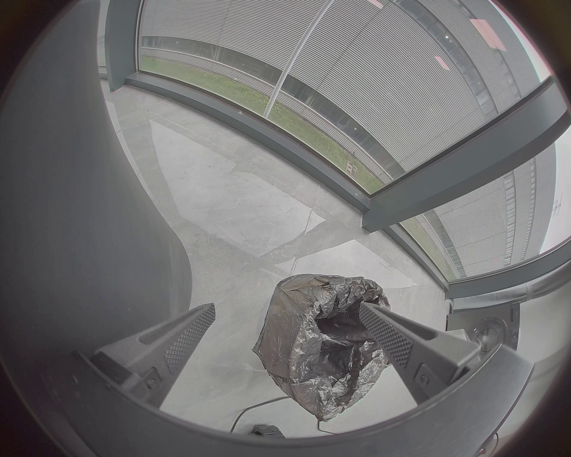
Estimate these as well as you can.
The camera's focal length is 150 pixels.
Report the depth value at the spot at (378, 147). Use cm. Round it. approximately 49 cm
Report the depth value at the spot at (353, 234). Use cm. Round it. approximately 63 cm
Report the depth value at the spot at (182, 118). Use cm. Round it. approximately 43 cm
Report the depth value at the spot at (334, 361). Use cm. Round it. approximately 26 cm
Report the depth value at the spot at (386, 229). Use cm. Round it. approximately 74 cm
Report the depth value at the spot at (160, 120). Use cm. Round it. approximately 39 cm
